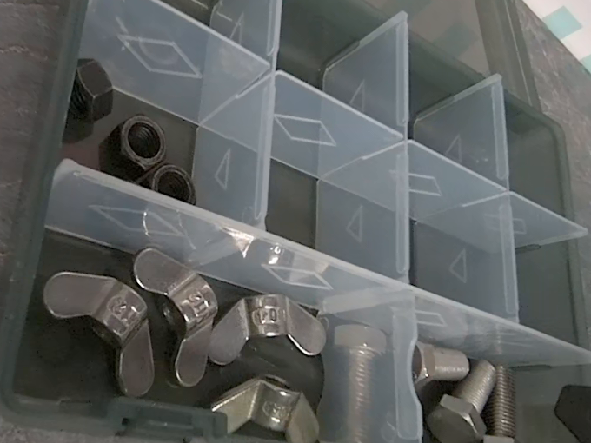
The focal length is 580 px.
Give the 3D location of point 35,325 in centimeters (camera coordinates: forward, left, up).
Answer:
(19.3, 9.3, -3.5)

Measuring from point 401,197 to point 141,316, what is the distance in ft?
0.395

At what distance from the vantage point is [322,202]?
11.86 inches

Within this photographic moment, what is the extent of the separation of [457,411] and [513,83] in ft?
0.712

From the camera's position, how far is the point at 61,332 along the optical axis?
0.199 m

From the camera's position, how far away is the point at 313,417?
0.253 meters

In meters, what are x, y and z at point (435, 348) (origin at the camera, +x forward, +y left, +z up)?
(0.310, -0.066, -0.060)

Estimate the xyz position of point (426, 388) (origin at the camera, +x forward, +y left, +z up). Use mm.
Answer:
(315, -63, -80)

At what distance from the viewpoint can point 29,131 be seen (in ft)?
0.701

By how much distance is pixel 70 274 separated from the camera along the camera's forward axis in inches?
7.52

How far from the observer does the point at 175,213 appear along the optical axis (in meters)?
0.183

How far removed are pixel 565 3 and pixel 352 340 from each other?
16.88 inches

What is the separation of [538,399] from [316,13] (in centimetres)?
22.5

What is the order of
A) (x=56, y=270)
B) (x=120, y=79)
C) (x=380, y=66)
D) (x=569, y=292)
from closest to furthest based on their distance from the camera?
(x=56, y=270), (x=120, y=79), (x=380, y=66), (x=569, y=292)

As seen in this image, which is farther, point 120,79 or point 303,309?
point 303,309

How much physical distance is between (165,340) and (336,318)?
0.080 metres

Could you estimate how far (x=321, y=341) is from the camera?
0.862 ft

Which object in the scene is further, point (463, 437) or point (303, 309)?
point (463, 437)

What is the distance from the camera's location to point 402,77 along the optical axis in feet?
0.921

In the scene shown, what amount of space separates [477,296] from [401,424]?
0.320 ft

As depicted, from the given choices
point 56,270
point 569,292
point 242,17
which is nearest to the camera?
point 56,270

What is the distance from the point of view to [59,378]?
195 millimetres

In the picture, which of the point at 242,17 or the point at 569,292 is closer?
the point at 242,17
